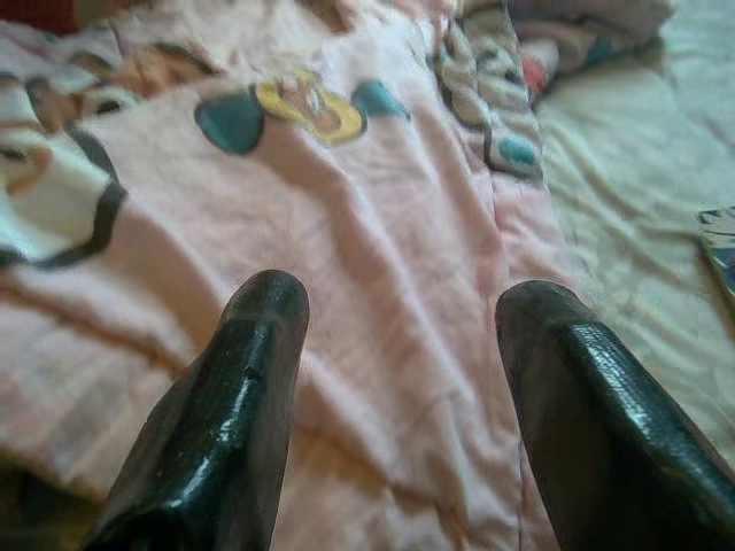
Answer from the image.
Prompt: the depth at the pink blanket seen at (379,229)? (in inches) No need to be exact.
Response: 10

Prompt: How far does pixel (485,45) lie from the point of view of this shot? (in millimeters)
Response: 400

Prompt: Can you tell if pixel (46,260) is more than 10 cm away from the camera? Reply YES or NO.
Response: YES

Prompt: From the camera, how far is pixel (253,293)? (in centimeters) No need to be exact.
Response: 9

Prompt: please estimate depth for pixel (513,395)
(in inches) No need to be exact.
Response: 4

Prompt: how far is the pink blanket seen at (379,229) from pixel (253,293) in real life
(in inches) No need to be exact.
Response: 7

